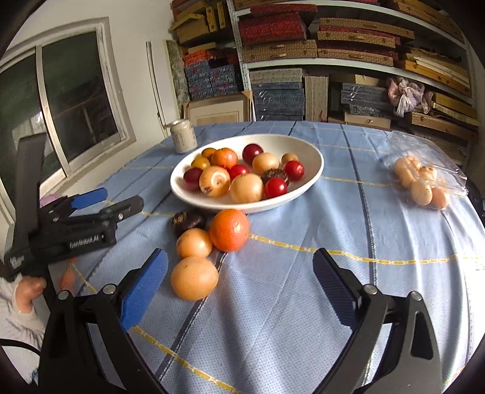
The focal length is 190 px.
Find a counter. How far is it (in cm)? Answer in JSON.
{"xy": [303, 288], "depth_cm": 15.3}
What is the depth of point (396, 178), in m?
0.257
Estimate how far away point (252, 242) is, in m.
0.211
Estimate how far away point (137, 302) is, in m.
0.069
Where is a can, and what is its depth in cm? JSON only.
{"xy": [182, 135], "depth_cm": 46.7}
